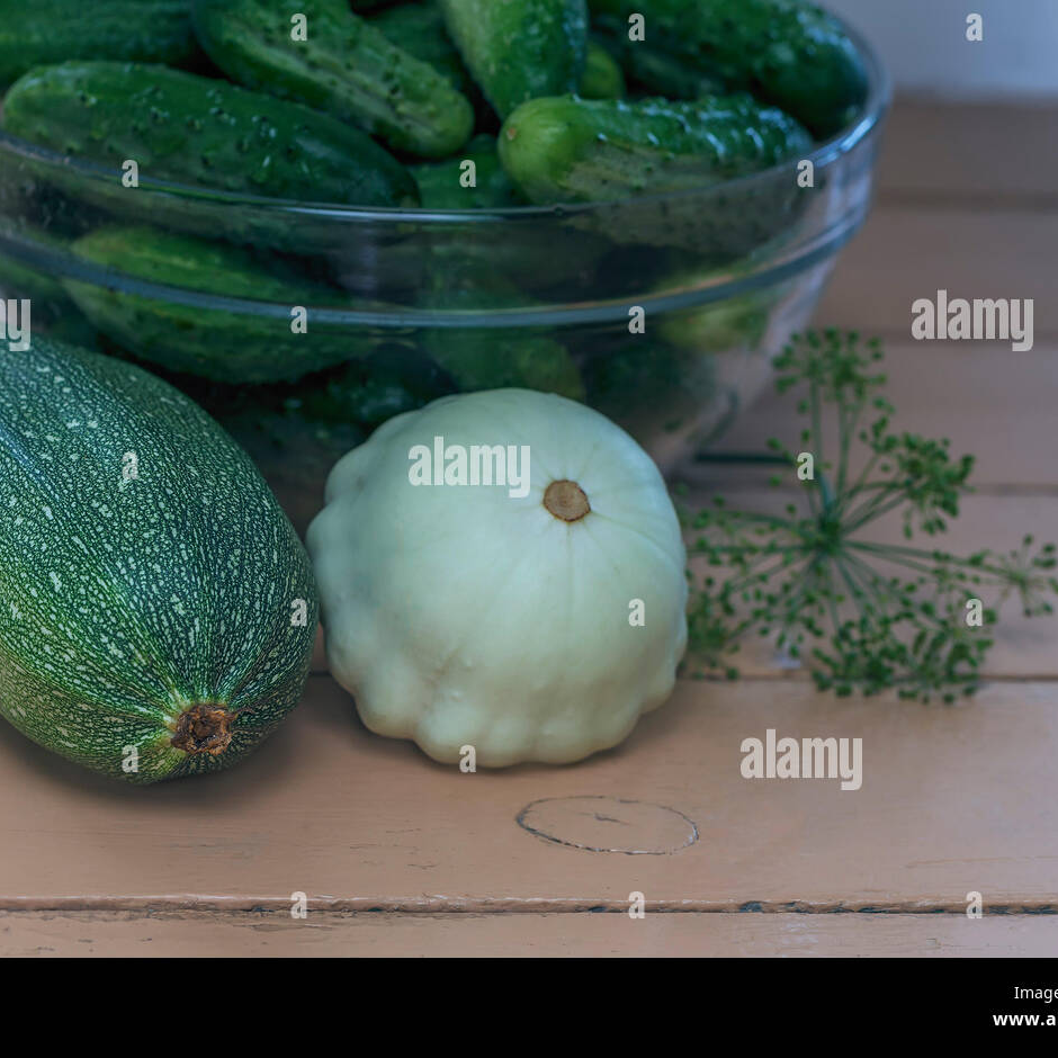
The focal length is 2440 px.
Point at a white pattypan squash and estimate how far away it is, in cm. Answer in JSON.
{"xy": [500, 580], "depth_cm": 61.7}
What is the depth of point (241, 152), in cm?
66.0
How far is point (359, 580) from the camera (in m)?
0.643
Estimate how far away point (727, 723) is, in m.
0.660
